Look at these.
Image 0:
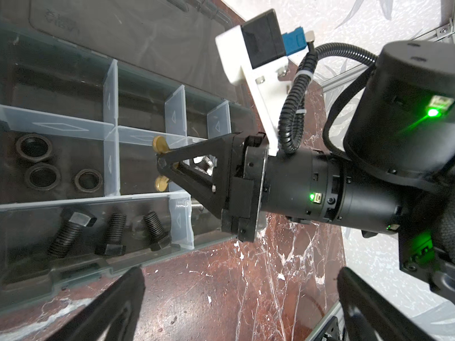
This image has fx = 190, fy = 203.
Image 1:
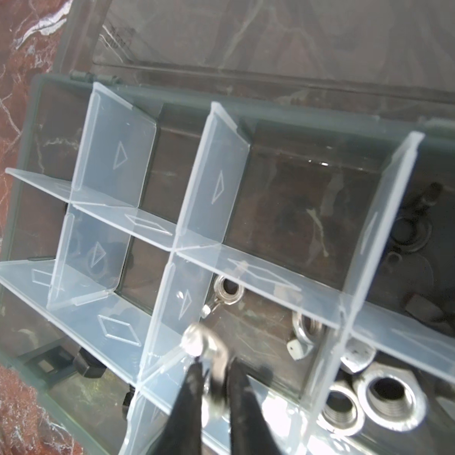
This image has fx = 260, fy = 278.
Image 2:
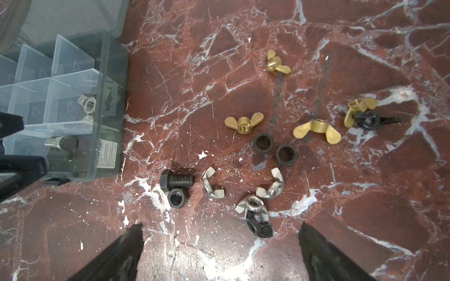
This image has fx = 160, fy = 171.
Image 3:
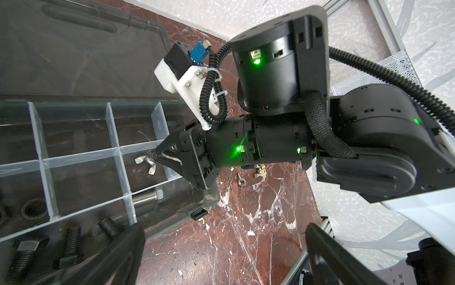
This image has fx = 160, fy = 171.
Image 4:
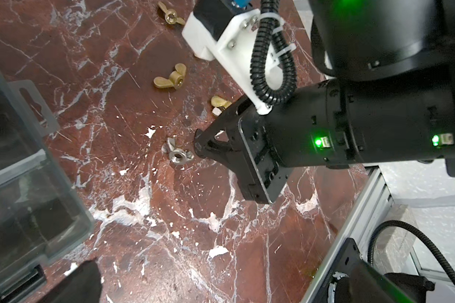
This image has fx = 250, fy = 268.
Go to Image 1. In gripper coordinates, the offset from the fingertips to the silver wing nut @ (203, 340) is 0.2 cm to the left, 0.5 cm up and 1.1 cm forward.
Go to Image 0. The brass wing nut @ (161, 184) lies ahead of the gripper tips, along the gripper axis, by 10.7 cm.
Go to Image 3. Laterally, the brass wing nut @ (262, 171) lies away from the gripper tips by 11.1 cm to the right.
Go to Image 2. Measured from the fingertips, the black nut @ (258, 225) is 9.4 cm away.
